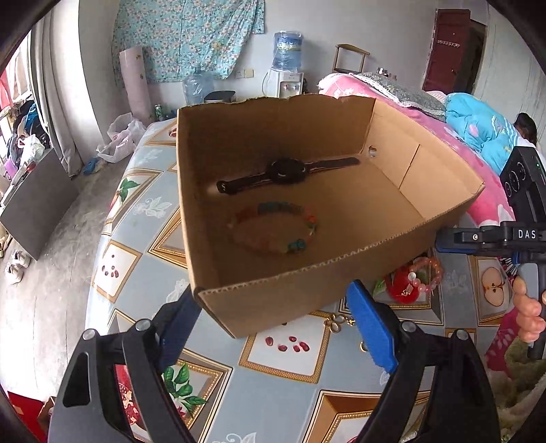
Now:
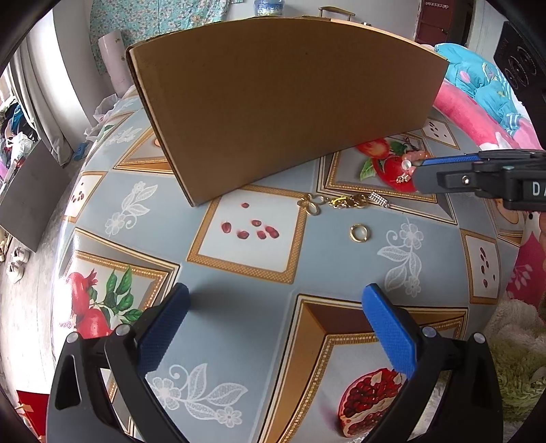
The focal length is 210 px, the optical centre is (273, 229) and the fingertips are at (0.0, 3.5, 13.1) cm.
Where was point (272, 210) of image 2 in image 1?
[305, 328]
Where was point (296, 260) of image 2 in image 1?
[321, 367]
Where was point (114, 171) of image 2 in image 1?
[149, 256]
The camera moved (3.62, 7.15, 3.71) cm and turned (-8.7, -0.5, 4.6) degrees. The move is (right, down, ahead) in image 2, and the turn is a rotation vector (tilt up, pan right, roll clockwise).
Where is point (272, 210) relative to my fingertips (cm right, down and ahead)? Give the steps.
In image 1: (305, 328)
Lens distortion: too large to triangulate
Estimated depth ≈ 14.5 cm
Right of the camera = (x - centre x) · depth / focal length = (272 - 273) · 14.5 / 210 = -0.1 cm
Down from the camera = (y - centre y) · depth / focal length = (210 - 229) · 14.5 / 210 = -1.3 cm
From the fingertips = (right, down, depth) - fingertips = (-0.1, -1.3, 14.5) - (0.0, 3.5, 13.1) = (-0.1, -4.8, 1.4) cm
Between the fingers? no
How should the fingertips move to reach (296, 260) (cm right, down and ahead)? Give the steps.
In image 1: (321, 367)
Lens distortion: too large to triangulate
Estimated depth ≈ 12.6 cm
Right of the camera = (x - centre x) · depth / focal length = (296 - 273) · 12.6 / 210 = 1.4 cm
Down from the camera = (y - centre y) · depth / focal length = (260 - 229) · 12.6 / 210 = 1.9 cm
From the fingertips = (right, down, depth) - fingertips = (1.4, 1.9, 12.6) - (0.0, 3.5, 13.1) = (1.4, -1.6, -0.5) cm
Between the fingers? maybe
